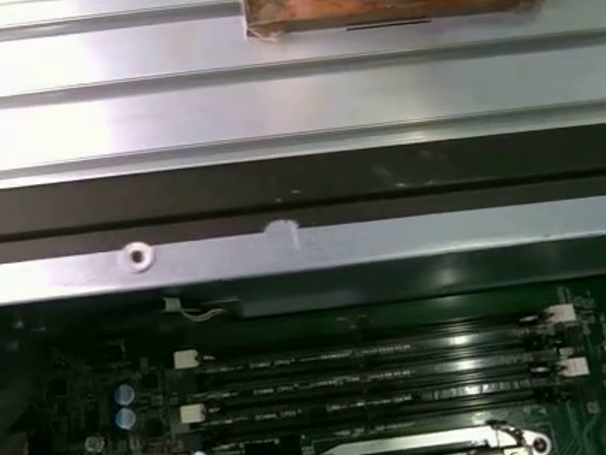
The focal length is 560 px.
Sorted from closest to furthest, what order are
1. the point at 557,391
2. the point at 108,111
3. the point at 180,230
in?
the point at 180,230
the point at 557,391
the point at 108,111

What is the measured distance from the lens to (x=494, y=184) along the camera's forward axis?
3.70 inches

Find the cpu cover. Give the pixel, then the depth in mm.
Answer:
(414,445), 223 mm

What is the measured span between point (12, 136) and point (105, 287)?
21.8 cm

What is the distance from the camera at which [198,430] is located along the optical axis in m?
0.209

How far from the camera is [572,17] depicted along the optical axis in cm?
31.2

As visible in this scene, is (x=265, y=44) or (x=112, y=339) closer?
(x=112, y=339)

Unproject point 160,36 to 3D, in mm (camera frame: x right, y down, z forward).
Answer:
(-73, -98, 285)

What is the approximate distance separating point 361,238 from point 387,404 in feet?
0.510

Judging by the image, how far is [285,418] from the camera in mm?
222

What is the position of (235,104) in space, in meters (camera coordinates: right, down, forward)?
(-0.034, -0.061, 0.279)

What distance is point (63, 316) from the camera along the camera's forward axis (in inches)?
6.50

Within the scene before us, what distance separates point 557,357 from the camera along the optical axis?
0.228m

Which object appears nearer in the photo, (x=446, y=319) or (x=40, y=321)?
(x=40, y=321)

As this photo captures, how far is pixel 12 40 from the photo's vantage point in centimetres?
27.6

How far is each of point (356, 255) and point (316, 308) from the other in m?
0.148

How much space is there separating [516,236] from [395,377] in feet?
0.490

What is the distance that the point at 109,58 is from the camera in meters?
0.279
